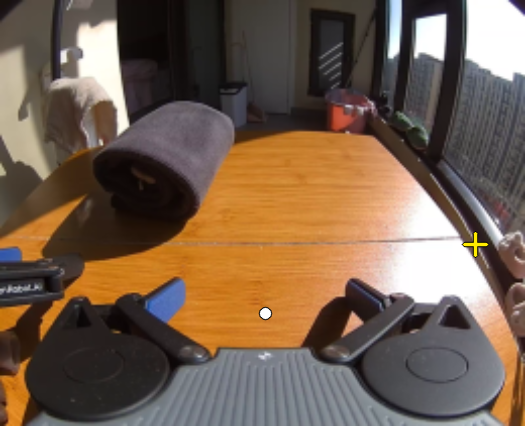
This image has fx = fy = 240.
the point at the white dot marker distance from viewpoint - 15 cm
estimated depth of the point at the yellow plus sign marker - 62 cm
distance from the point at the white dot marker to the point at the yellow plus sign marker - 88 cm
